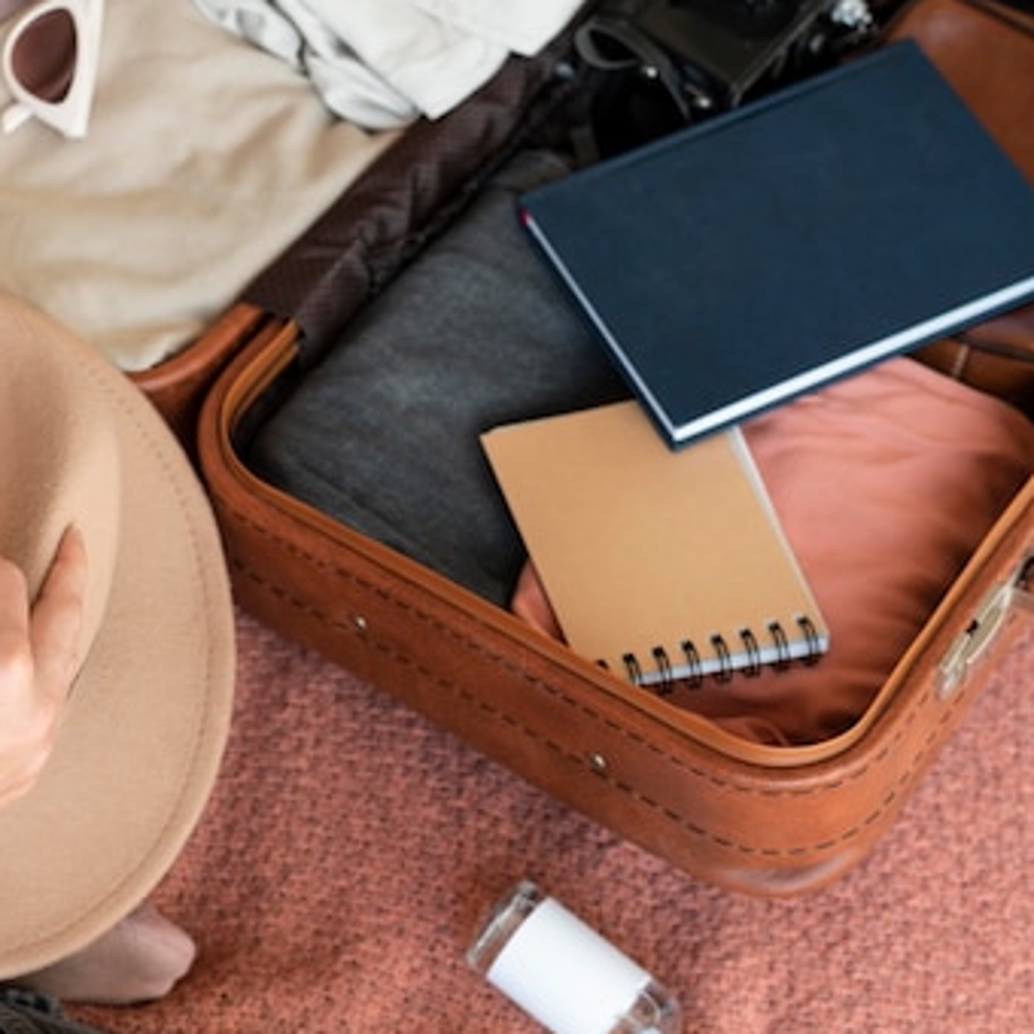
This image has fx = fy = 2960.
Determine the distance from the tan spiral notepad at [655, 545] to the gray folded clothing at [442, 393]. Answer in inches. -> 5.5in.
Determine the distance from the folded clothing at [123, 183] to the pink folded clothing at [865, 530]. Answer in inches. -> 16.8in.
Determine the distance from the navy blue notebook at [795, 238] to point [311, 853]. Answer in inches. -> 16.3in.
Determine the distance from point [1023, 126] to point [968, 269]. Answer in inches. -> 4.9in.
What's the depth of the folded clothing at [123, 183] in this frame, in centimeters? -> 157.0cm.
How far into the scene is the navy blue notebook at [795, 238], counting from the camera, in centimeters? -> 154.9cm.
